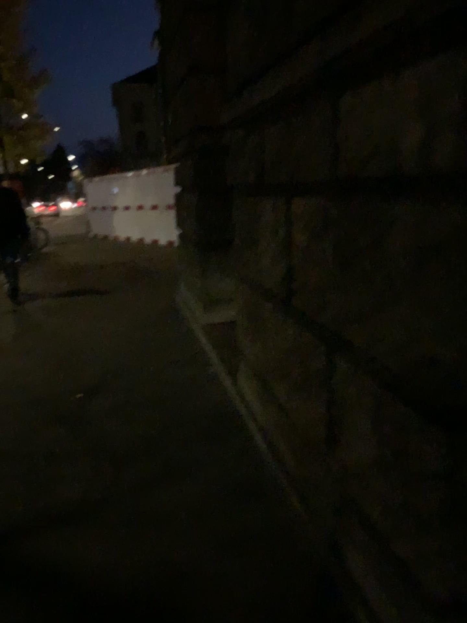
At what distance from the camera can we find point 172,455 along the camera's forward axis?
2.74 meters

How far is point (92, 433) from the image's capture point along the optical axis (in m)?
3.06

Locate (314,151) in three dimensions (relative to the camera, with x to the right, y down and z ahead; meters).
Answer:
(0.30, -0.56, 1.89)

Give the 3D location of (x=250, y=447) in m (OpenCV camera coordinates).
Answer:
(0.10, 0.76, 2.78)

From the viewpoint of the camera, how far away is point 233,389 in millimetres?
3523

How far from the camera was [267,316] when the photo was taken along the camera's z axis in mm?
2631

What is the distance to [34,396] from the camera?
3.69 meters

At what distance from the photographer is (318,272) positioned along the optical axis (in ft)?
6.23

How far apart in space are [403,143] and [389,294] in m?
0.38

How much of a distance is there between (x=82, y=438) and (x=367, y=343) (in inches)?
79.8

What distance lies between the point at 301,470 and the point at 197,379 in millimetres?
1666

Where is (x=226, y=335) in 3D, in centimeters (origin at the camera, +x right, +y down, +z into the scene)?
(-5, 26, 434)

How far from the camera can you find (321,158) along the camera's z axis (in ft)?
5.96

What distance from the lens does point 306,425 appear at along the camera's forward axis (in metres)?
2.19

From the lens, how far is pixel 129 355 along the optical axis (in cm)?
452

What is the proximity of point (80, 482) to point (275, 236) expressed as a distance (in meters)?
1.51
